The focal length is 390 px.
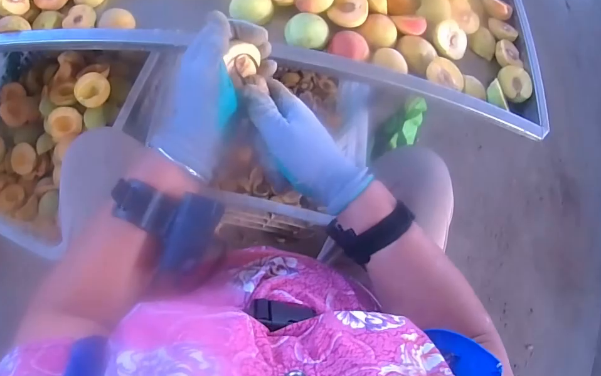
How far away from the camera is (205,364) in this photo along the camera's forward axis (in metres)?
0.191

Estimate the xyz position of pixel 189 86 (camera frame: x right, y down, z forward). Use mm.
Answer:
(-93, -91, 323)

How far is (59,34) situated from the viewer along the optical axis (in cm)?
42.1

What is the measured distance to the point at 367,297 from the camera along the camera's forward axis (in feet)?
1.169

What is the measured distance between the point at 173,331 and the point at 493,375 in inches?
8.76

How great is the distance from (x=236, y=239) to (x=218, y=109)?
0.515 metres

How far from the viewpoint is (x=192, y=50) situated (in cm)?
33.1

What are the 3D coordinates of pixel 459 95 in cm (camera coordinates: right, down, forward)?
(22.8, -13.5, 50.5)

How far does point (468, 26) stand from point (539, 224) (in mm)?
668

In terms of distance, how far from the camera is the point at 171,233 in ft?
1.016

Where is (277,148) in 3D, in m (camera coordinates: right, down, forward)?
(-0.019, -0.034, 0.334)

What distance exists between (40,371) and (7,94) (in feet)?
2.373

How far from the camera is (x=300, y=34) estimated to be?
498 millimetres

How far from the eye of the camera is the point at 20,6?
0.419 m

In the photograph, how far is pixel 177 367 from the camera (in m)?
0.180

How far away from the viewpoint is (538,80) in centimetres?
54.8
